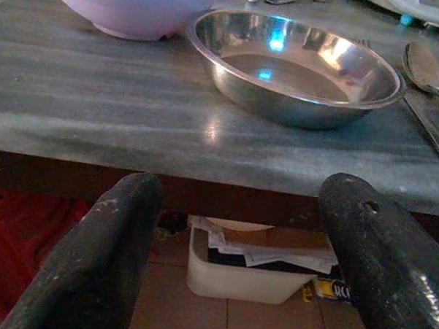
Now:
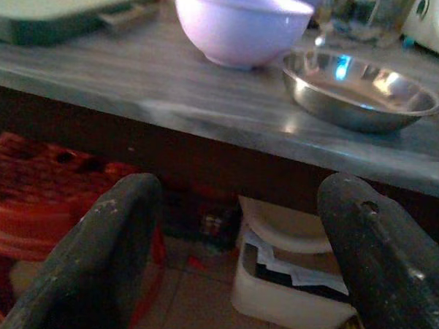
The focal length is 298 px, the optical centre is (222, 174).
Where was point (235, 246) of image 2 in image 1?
[187, 226]
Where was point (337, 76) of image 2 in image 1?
[273, 45]
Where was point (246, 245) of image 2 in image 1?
[195, 230]
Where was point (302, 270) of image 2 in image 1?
[255, 248]
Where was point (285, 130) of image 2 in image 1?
[202, 141]
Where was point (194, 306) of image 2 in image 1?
[148, 295]
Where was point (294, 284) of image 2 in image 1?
[248, 264]
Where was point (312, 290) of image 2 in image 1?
[268, 267]
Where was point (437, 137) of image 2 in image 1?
[397, 123]
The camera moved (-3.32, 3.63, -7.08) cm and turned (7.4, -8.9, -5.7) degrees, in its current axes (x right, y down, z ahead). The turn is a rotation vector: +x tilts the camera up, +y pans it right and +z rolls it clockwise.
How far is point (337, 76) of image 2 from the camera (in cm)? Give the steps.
Same point in image 1: (273, 45)
Lens distortion: small
Without the rotation = (273, 45) rotated by (-7.4, 8.9, 5.7) degrees = (330, 92)
Disparity in y = 92 - 76 = 16 px
Pixels from centre = 92 - 174 = -82 px
Depth = (focal length * move down - pixels from centre * move ahead) / disparity = (298 * 3.63 - (-82) * (-7.08)) / 16 = (1081.74 - 580.56) / 16 = 501.18 / 16 = 31.3 cm
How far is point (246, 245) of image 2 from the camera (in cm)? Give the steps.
Same point in image 1: (195, 230)
Lens distortion: small
Without the rotation = (195, 230) rotated by (-7.4, 8.9, 5.7) degrees = (234, 270)
Disparity in y = 270 - 245 = 25 px
Pixels from centre = 270 - 174 = 96 px
Depth = (focal length * move down - pixels from centre * move ahead) / disparity = (298 * 3.63 - 96 * (-7.08)) / 25 = (1081.74 - (-679.68)) / 25 = 1761.42 / 25 = 70.5 cm
